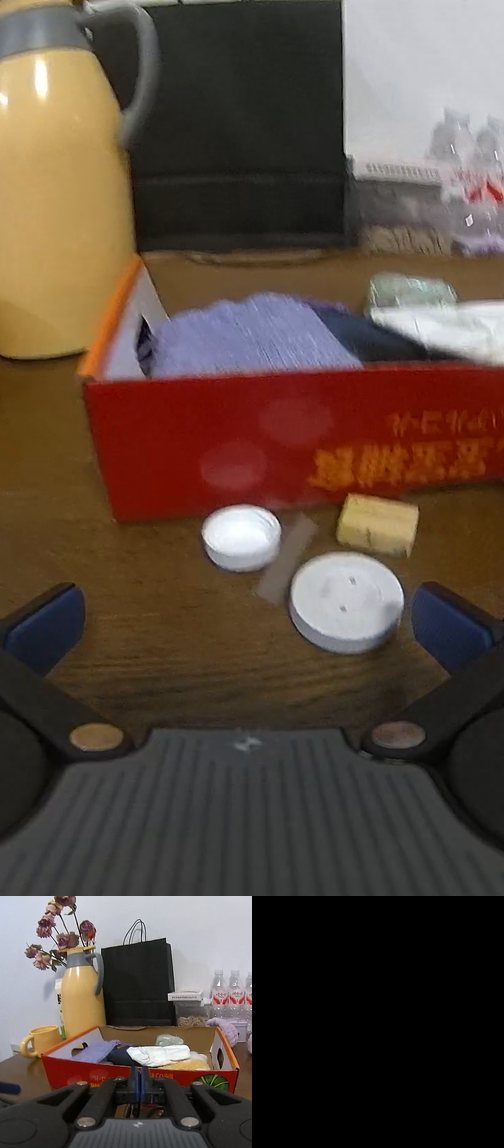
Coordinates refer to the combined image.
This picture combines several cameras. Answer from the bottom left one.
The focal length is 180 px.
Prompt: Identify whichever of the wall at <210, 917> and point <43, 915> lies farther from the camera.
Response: Point <43, 915>.

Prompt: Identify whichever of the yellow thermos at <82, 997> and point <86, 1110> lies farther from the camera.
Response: The yellow thermos at <82, 997>.

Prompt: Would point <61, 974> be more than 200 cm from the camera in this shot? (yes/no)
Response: No.

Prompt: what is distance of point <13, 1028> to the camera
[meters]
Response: 1.111 m.

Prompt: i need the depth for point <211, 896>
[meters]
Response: 0.483 m.

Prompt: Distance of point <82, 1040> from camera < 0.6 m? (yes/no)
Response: Yes.

